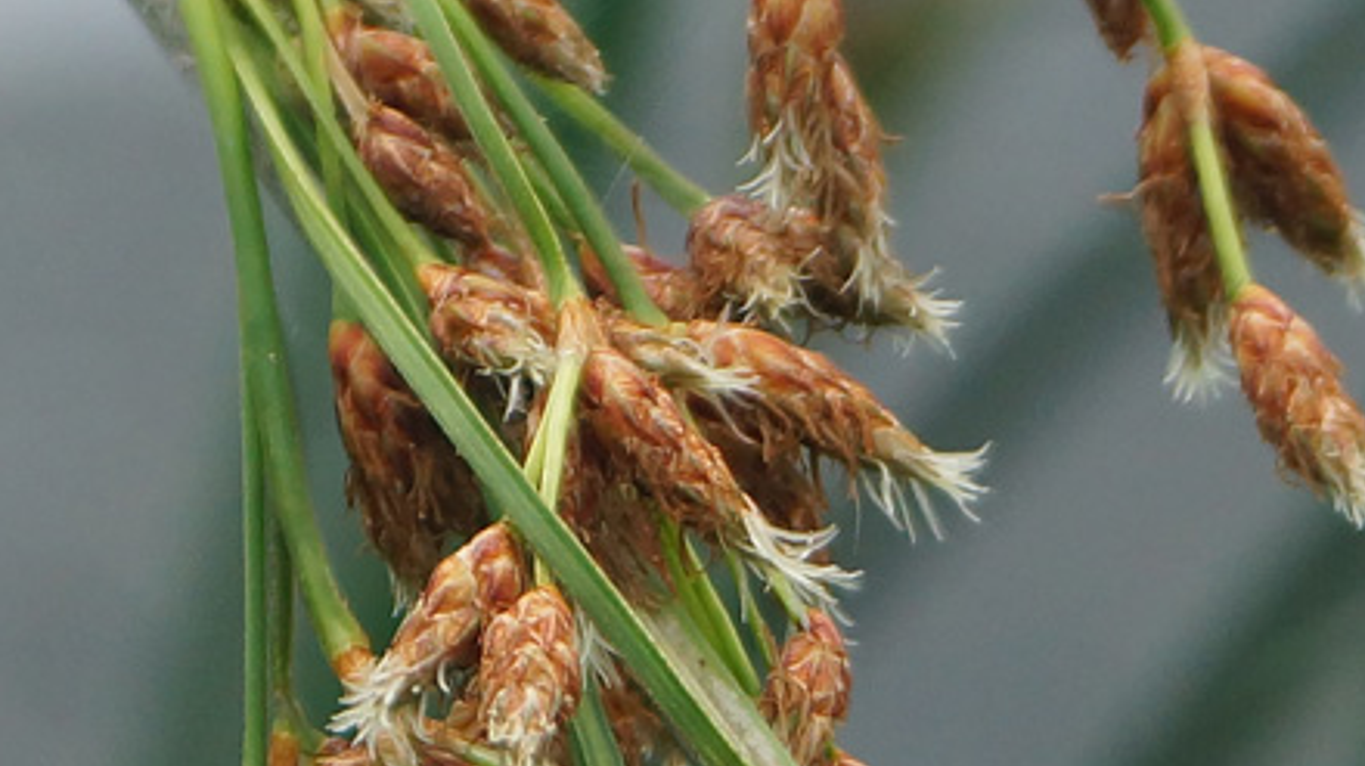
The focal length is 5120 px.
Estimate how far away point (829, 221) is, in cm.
15.4
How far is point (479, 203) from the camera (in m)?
0.14
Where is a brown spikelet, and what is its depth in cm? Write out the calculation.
Position in the image: (1177, 218)
Edges: (1177, 44), (1195, 389)
Apparent span = √((1195 − 1177)² + (389 − 44)²) = 345 px
Physical span ≈ 1.1 cm
Depth = focal length × physical span / apparent span = 5120 × 1.1 / 345 = 16.3 cm
